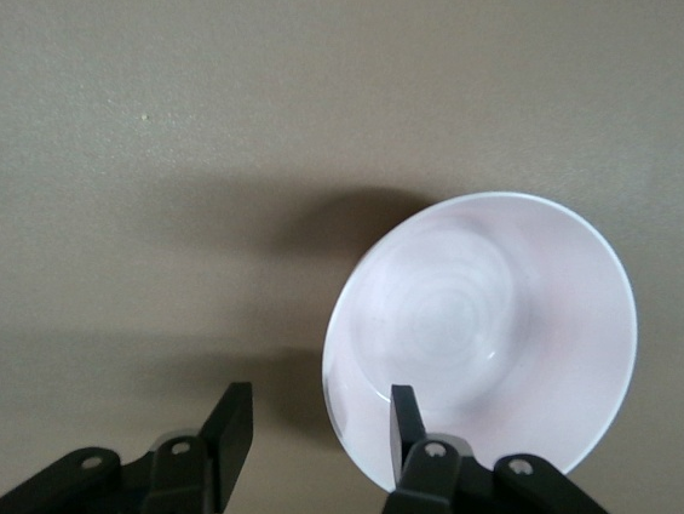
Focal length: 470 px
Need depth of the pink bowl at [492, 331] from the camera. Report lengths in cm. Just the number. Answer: 20.8
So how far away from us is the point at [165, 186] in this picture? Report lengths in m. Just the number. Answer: 0.184
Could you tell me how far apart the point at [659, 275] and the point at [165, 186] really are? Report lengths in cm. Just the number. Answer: 23.1
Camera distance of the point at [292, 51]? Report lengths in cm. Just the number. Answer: 18.3
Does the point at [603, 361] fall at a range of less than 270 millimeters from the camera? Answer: yes
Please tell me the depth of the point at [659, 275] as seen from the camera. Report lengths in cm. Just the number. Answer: 22.5
